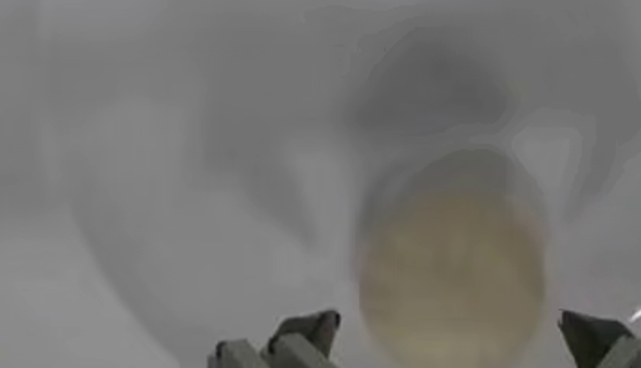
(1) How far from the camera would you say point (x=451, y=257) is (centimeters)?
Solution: 25.5 cm
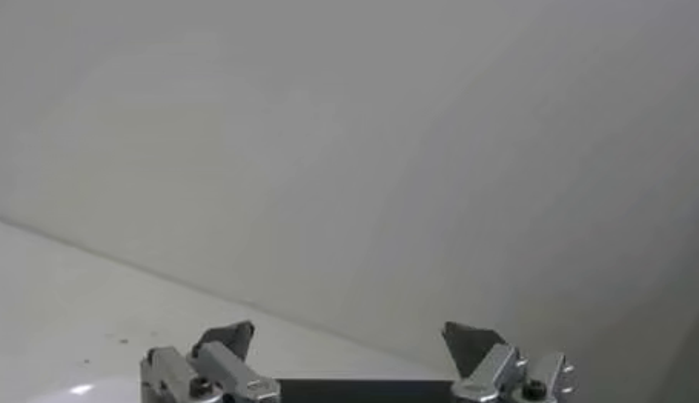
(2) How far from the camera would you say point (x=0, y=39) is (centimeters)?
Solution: 55.6 cm
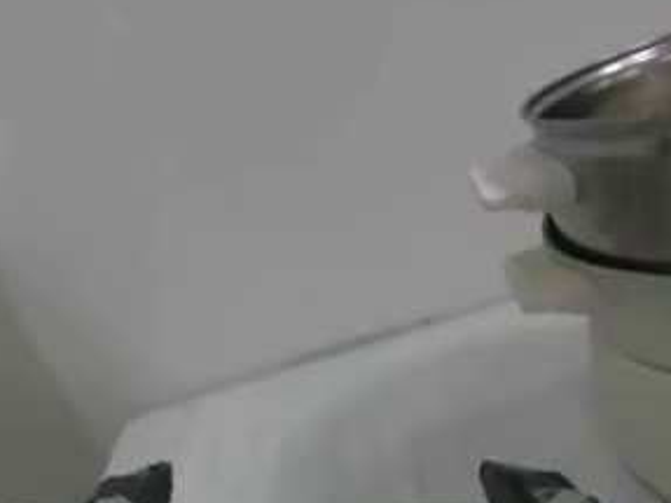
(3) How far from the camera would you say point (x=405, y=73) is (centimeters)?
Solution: 74.0 cm
